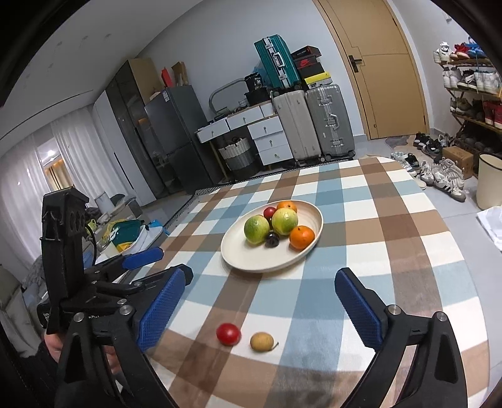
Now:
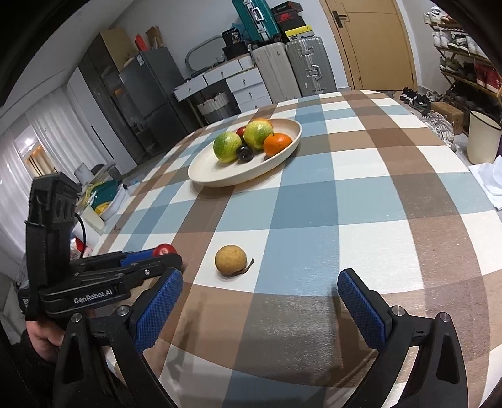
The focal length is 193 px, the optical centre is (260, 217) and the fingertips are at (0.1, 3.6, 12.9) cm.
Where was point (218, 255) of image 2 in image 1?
[253, 339]
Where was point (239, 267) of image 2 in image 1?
[268, 348]
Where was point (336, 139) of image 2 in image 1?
[352, 228]
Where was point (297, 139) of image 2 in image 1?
[319, 233]
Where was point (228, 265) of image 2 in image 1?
[262, 347]
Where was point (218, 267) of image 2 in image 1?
[252, 346]
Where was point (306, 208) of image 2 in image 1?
[321, 302]
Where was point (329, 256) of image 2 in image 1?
[335, 343]
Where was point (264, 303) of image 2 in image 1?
[286, 371]
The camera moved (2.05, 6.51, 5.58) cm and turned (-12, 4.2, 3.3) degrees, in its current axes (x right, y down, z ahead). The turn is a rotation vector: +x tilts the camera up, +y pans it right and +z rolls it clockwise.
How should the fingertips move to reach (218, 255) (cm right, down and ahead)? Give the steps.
Same point in image 1: (253, 339)
Lens distortion: too large to triangulate
Depth ≈ 15.3 cm
Right of the camera = (x - centre x) × depth / focal length = (218 - 260) × 15.3 / 193 = -3.3 cm
Down from the camera = (y - centre y) × depth / focal length = (255 - 217) × 15.3 / 193 = 3.0 cm
From the fingertips = (right, down, depth) - fingertips = (-3.3, 3.0, 15.3) - (0.1, 3.6, 12.9) = (-3.4, -0.6, 2.4) cm
Is that point where the fingertips would close? no
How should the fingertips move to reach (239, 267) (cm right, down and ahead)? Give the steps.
Same point in image 1: (268, 348)
Lens distortion: too large to triangulate
Depth ≈ 15.3 cm
Right of the camera ≈ -1.6 cm
Down from the camera ≈ 4.1 cm
From the fingertips = (right, down, depth) - fingertips = (-1.6, 4.1, 15.3) - (0.1, 3.6, 12.9) = (-1.7, 0.5, 2.4) cm
Is that point where the fingertips would close? no
